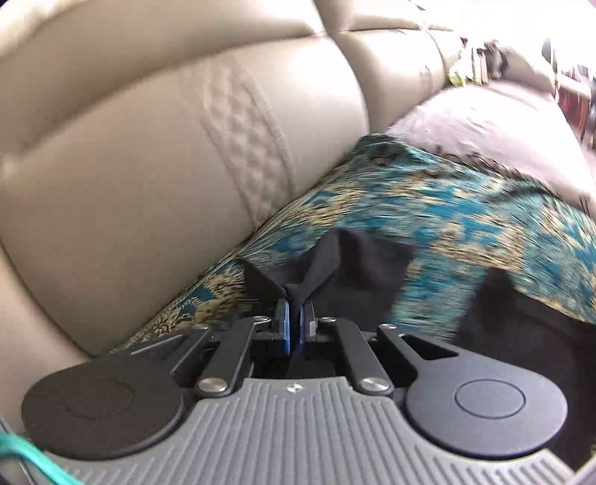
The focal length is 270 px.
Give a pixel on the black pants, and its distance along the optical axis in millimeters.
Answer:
[358, 261], 236 millimeters

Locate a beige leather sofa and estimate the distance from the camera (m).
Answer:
[157,157], 0.283 m

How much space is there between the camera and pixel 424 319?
203 millimetres

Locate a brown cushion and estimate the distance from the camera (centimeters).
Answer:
[285,118], 38.9 centimeters

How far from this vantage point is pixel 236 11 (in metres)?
0.33

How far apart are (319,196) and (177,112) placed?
0.22m

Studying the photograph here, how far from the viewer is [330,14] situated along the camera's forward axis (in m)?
0.48

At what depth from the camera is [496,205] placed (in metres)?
0.30

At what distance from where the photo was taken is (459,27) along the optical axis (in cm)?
106.0

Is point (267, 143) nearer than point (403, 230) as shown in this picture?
No

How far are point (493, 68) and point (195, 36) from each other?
1.37 meters

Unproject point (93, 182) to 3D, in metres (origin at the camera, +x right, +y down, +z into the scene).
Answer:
(-0.224, -0.060, 0.245)

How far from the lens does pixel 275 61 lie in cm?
37.8

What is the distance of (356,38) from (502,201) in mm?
483

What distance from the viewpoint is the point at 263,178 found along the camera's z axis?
14.98 inches

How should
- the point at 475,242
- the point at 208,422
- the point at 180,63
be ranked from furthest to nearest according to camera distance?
the point at 180,63 → the point at 475,242 → the point at 208,422

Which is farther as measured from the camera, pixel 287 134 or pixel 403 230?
pixel 287 134

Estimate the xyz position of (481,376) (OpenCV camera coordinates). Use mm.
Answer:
(46, 34, 50)

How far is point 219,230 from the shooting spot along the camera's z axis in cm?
35.5

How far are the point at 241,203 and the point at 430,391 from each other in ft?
1.13
